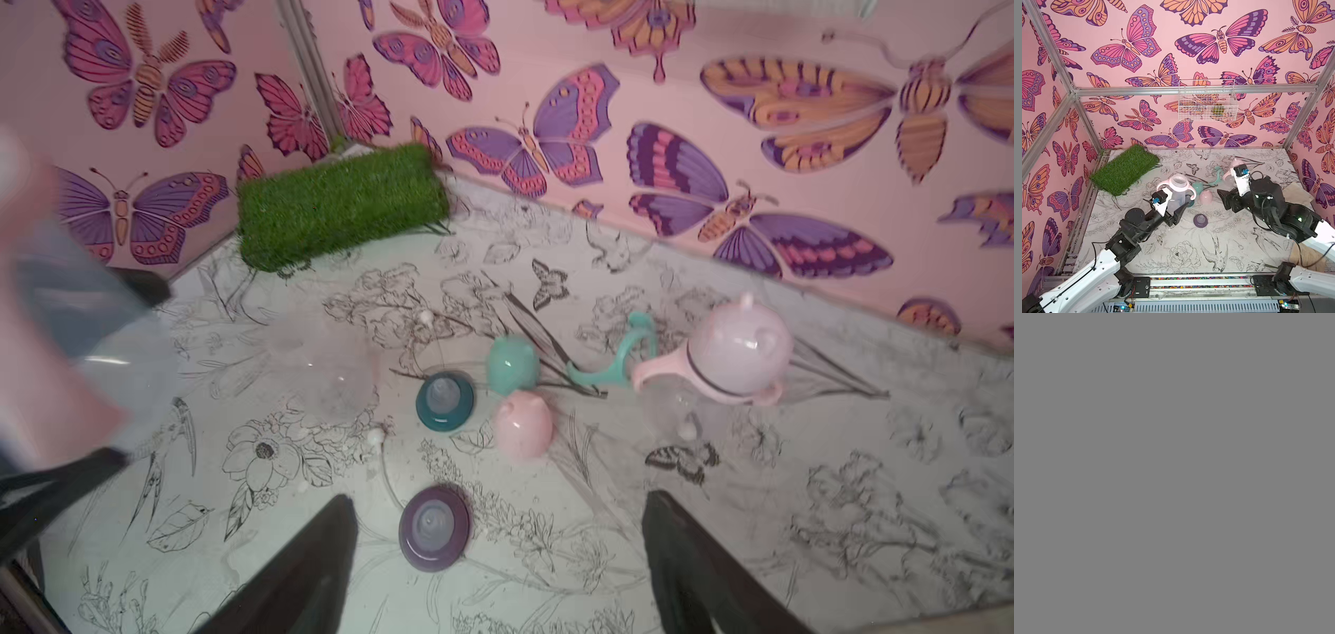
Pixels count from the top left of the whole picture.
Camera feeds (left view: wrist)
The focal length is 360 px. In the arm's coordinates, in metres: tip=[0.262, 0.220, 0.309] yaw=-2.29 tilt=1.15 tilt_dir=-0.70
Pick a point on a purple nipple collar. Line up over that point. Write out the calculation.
Purple nipple collar: pixel (434, 529)
Where the gripper would land: (512, 592)
Offset right in the picture ≈ -0.072 m
Offset up in the picture ≈ 0.042 m
Picture right, in the arm's axes = (cos(yaw), sin(yaw)) = (cos(-2.29), sin(-2.29)) = (-0.659, -0.752)
Picture up, in the arm's axes = (-sin(yaw), cos(yaw)) = (0.752, -0.659)
Move = offset right × picture right + offset up × picture up = -0.072 × (-0.659, -0.752) + 0.042 × (0.752, -0.659) = (0.079, 0.026) m
Target = tip + move = (0.262, 0.220) + (0.079, 0.026) = (0.341, 0.246) m
Distance to move = √(0.079² + 0.026²) = 0.083 m
Lined up before the move (within 0.02 m)? 0.083 ≥ 0.02, so no
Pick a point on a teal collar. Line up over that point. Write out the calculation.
Teal collar: pixel (444, 400)
Where the gripper would land: (512, 592)
Offset right in the picture ≈ -0.074 m
Offset up in the picture ≈ 0.161 m
Picture right, in the arm's axes = (cos(yaw), sin(yaw)) = (cos(-2.29), sin(-2.29)) = (-0.659, -0.752)
Picture up, in the arm's axes = (-sin(yaw), cos(yaw)) = (0.752, -0.659)
Move = offset right × picture right + offset up × picture up = -0.074 × (-0.659, -0.752) + 0.161 × (0.752, -0.659) = (0.170, -0.050) m
Target = tip + move = (0.262, 0.220) + (0.170, -0.050) = (0.432, 0.170) m
Distance to move = √(0.170² + (-0.050)²) = 0.177 m
Lined up before the move (within 0.02 m)? 0.177 ≥ 0.02, so no
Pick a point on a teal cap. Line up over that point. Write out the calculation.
Teal cap: pixel (514, 366)
Where the gripper would land: (512, 592)
Offset right in the picture ≈ 0.004 m
Offset up in the picture ≈ 0.195 m
Picture right, in the arm's axes = (cos(yaw), sin(yaw)) = (cos(-2.29), sin(-2.29)) = (-0.659, -0.752)
Picture up, in the arm's axes = (-sin(yaw), cos(yaw)) = (0.752, -0.659)
Move = offset right × picture right + offset up × picture up = 0.004 × (-0.659, -0.752) + 0.195 × (0.752, -0.659) = (0.144, -0.132) m
Target = tip + move = (0.262, 0.220) + (0.144, -0.132) = (0.406, 0.088) m
Distance to move = √(0.144² + (-0.132)²) = 0.195 m
Lined up before the move (within 0.02 m)? 0.195 ≥ 0.02, so no
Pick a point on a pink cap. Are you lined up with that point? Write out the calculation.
Pink cap: pixel (735, 352)
Where the gripper would land: (512, 592)
Offset right in the picture ≈ 0.177 m
Offset up in the picture ≈ 0.132 m
Picture right, in the arm's axes = (cos(yaw), sin(yaw)) = (cos(-2.29), sin(-2.29)) = (-0.659, -0.752)
Picture up, in the arm's axes = (-sin(yaw), cos(yaw)) = (0.752, -0.659)
Move = offset right × picture right + offset up × picture up = 0.177 × (-0.659, -0.752) + 0.132 × (0.752, -0.659) = (-0.017, -0.220) m
Target = tip + move = (0.262, 0.220) + (-0.017, -0.220) = (0.245, 0.000) m
Distance to move = √((-0.017)² + (-0.220)²) = 0.221 m
Lined up (within 0.02 m)? 0.221 ≥ 0.02, so no
